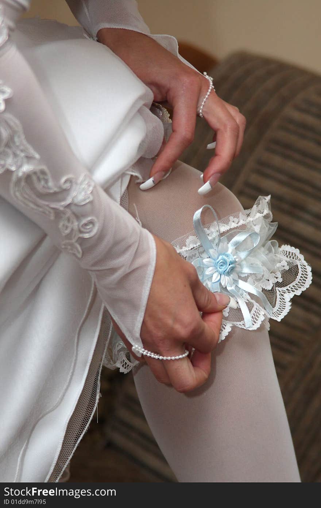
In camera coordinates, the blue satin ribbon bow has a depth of 60.5 centimeters.
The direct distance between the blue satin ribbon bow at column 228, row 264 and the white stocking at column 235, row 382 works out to 8.9 centimeters.
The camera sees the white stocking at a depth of 60.1 centimeters.
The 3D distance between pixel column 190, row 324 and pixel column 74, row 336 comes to 10.1 centimeters.
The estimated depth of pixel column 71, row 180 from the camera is 50.9 centimeters.
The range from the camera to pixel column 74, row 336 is 60.1 centimeters.
